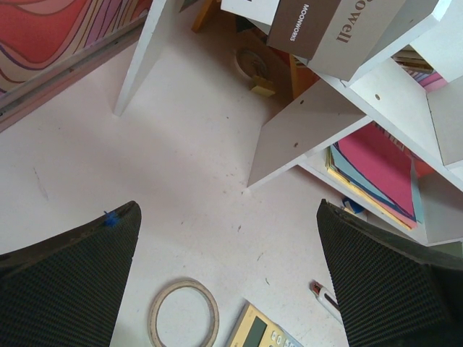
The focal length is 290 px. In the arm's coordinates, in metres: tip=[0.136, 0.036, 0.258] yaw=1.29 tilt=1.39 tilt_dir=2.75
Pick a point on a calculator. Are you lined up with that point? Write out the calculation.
Calculator: pixel (264, 333)
Going straight down, the gripper lands at: (119, 271)
Error right in the picture ≈ 0.202 m
Error up in the picture ≈ -0.069 m
Picture right, in the arm's axes = (cos(yaw), sin(yaw)) = (cos(1.29), sin(1.29)) = (0.277, 0.961)
Picture up, in the arm's axes = (-sin(yaw), cos(yaw)) = (-0.961, 0.277)
Move = error right · picture right + error up · picture up = 0.202 · (0.277, 0.961) + (-0.069) · (-0.961, 0.277) = (0.122, 0.175) m
New position = tip + move = (0.136, 0.036) + (0.122, 0.175) = (0.258, 0.211) m
Length of the move = √(0.122² + 0.175²) = 0.213 m
Lined up (within 0.02 m)? 0.213 ≥ 0.02, so no
